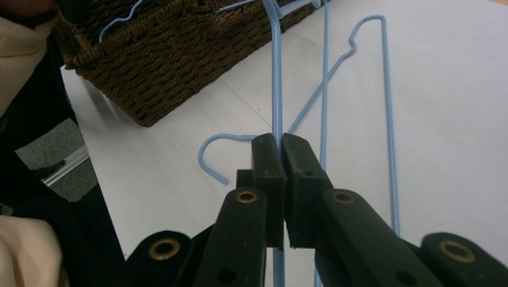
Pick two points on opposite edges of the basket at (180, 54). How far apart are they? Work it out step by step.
Real span ≈ 19.4 cm
Opposite edges: (64, 63), (237, 63)
Span in pixels = 237 − 64 = 173 px
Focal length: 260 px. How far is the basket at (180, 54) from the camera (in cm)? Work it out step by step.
Depth = focal length × real span ÷ span in pixels = 260 × 19.4 ÷ 173 = 29.2 cm
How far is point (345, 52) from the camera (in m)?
0.322
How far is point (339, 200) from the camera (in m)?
0.070
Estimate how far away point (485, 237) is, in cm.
19.2
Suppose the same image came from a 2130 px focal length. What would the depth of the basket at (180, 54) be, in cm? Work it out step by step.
Depth = focal length × real span ÷ span in pixels = 2130 × 19.4 ÷ 173 = 238.9 cm
